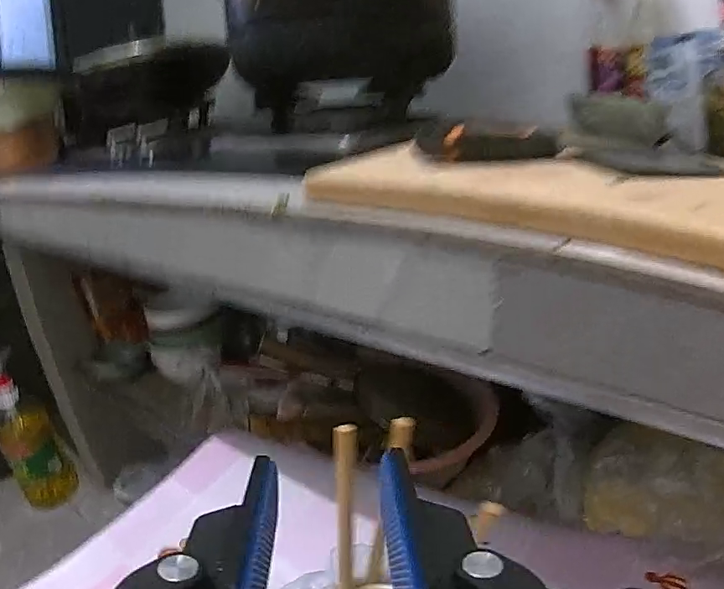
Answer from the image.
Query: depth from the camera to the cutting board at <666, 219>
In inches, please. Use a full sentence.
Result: The z-distance from the camera to the cutting board at <666, 219> is 8.7 inches.
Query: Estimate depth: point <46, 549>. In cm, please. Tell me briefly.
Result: In camera coordinates, point <46, 549> has a depth of 91.8 centimetres.
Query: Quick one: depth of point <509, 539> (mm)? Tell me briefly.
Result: The camera is separated from point <509, 539> by 409 millimetres.
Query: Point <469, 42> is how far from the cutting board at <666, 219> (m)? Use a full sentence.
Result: The distance of the cutting board at <666, 219> from point <469, 42> is about 0.645 metres.
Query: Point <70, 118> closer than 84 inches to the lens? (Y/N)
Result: Y.
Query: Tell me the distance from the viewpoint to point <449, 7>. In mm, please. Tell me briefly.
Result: The z-distance from the camera to point <449, 7> is 521 millimetres.
